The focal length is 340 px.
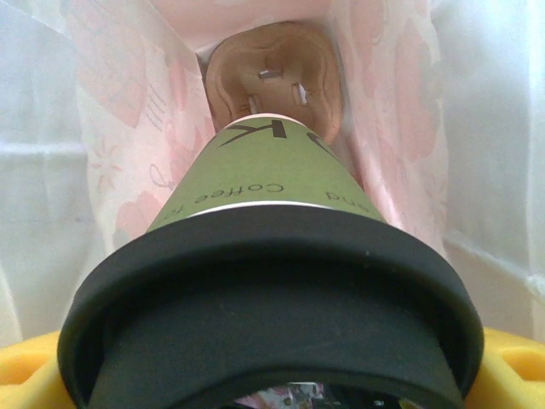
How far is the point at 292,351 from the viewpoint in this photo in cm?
4.4

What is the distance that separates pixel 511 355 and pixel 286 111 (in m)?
0.240

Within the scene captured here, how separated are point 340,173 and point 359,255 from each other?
0.042m

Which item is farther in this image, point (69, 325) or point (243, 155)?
point (243, 155)

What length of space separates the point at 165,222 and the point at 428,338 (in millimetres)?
54

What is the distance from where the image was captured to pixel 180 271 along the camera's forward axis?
0.053 metres

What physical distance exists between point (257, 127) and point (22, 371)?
0.087m

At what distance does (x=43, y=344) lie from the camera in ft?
0.231

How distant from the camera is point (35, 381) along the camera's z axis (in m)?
0.060

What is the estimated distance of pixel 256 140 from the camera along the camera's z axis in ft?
0.322

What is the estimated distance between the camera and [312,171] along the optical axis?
0.079 metres

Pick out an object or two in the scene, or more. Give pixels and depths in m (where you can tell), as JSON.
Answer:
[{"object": "green coffee cup", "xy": [268, 166], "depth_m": 0.079}, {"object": "black lid", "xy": [265, 282], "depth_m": 0.052}, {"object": "brown pulp carrier", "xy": [272, 81]}]

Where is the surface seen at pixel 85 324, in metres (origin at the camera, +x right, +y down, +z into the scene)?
(-0.031, 0.019, 0.055)

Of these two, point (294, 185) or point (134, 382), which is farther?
point (294, 185)

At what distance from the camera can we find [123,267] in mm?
52

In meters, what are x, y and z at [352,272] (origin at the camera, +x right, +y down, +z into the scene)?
(0.013, 0.011, 0.056)

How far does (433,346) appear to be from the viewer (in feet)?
0.193

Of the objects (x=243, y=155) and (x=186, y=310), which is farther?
(x=243, y=155)
